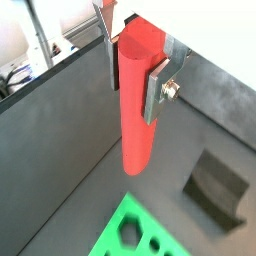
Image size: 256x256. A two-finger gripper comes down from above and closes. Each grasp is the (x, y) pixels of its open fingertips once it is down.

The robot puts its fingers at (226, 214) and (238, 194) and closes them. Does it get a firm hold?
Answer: No

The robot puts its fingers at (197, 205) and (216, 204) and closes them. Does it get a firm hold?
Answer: No

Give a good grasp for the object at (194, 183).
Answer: [[203, 217], [216, 197]]

